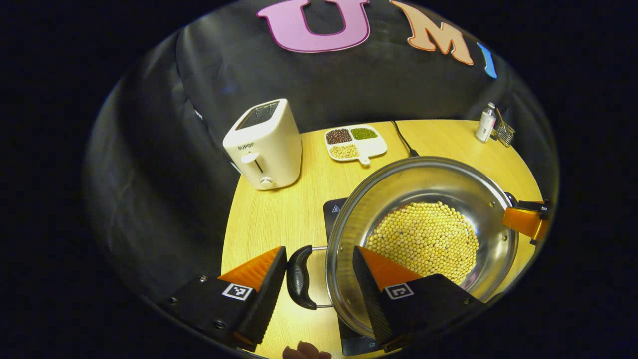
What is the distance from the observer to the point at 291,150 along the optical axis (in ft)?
1.043

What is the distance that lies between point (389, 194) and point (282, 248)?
0.502 feet

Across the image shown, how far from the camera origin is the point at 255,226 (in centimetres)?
29.2

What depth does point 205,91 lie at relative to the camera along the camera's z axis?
318 mm

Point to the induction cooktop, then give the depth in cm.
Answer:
(333, 209), 24.6 cm

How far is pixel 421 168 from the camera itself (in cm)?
17.8

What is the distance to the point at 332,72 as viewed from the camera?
1.139ft

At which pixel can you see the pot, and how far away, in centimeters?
[423, 234], 17.6 centimeters

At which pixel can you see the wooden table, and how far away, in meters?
(279, 214), 0.304 meters

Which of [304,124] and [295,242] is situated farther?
[304,124]

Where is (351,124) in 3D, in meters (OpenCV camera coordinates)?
(0.109, -0.220, 0.502)

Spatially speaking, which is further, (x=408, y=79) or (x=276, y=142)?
(x=408, y=79)

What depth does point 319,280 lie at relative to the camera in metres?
0.205

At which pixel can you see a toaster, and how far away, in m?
[263,144], 0.253 m

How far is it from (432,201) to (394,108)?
1.327ft

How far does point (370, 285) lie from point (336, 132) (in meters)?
0.442

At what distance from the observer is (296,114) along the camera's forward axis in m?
0.461

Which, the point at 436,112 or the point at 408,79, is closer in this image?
the point at 408,79

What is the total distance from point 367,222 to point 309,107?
1.368ft

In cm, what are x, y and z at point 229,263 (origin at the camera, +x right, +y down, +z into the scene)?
(-17.6, 18.0, 23.6)

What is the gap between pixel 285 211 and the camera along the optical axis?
30.7cm
